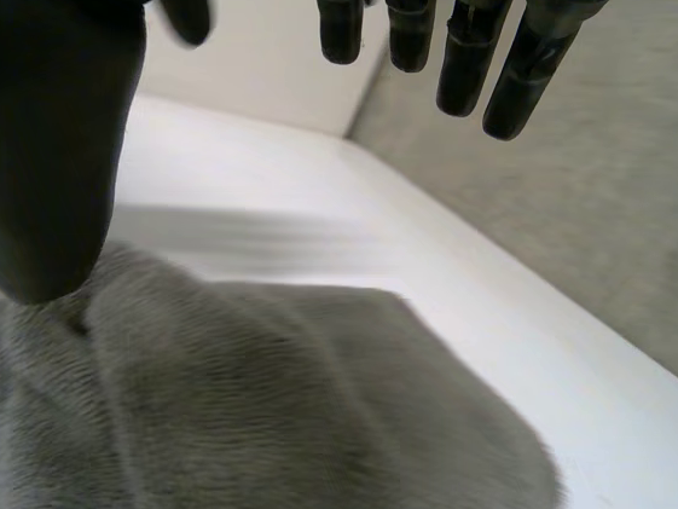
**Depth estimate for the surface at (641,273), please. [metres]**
0.608 metres

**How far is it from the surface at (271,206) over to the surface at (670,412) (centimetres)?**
44.8 centimetres

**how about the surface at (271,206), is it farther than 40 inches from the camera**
no

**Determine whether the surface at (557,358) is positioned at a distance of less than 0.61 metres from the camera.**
yes

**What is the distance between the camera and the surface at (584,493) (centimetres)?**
32.1 centimetres

